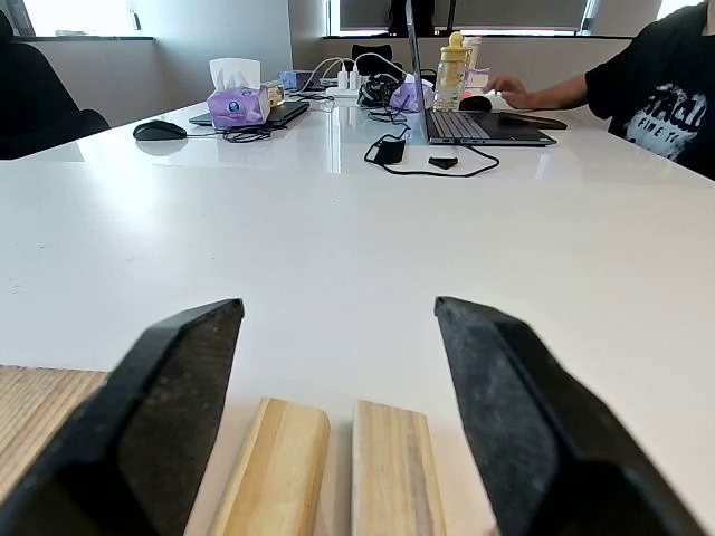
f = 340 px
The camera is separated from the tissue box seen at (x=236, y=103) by 0.725 m.
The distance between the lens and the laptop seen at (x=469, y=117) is 0.787 m.
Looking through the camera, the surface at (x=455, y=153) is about 0.562 m away.
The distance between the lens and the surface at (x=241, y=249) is 0.325 m.
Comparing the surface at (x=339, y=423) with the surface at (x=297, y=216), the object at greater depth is the surface at (x=297, y=216).
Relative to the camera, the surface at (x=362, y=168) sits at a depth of 0.509 m.
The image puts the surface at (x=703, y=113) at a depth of 0.621 m.
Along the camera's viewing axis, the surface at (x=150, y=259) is 0.313 m out.
